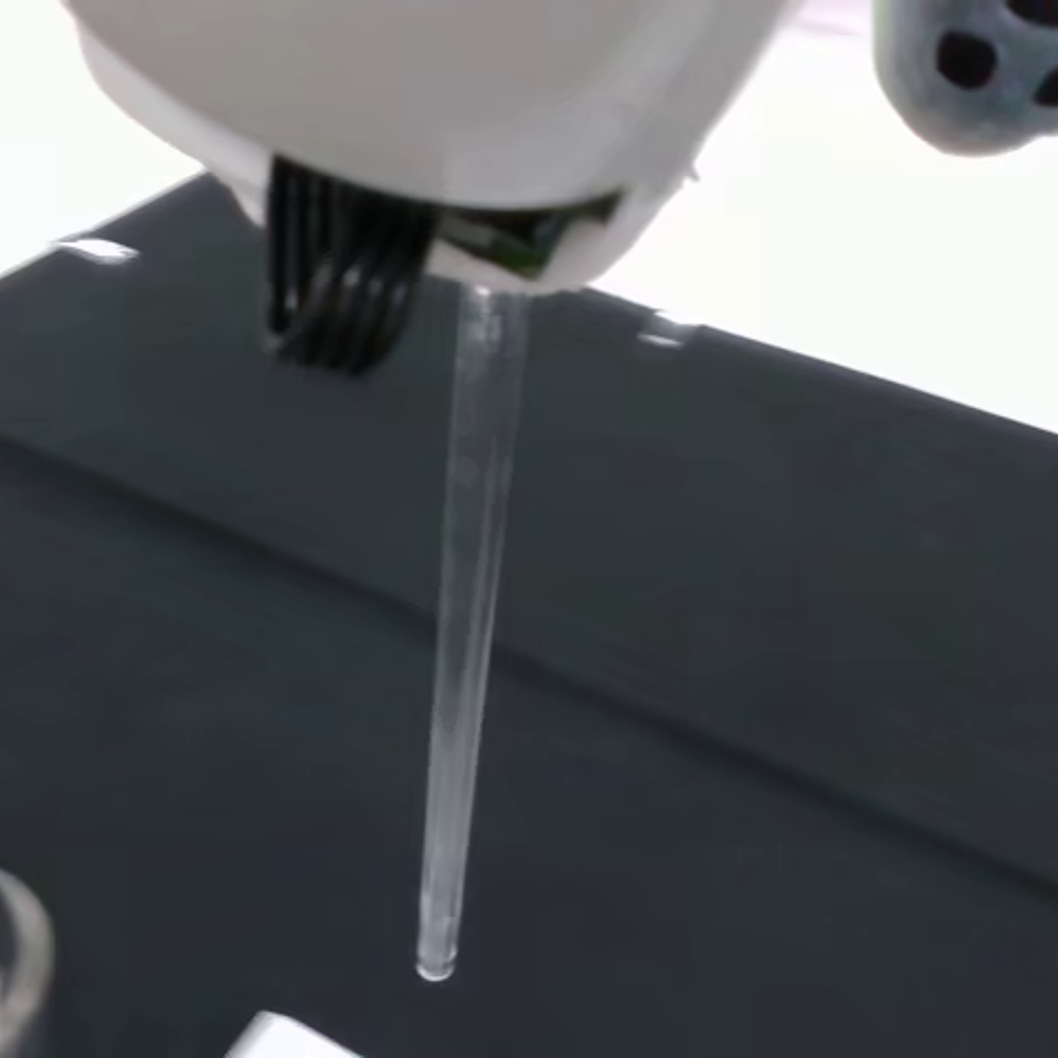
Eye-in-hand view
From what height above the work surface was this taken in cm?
About 38.6 cm.

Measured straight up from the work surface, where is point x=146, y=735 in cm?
About 0.0 cm.

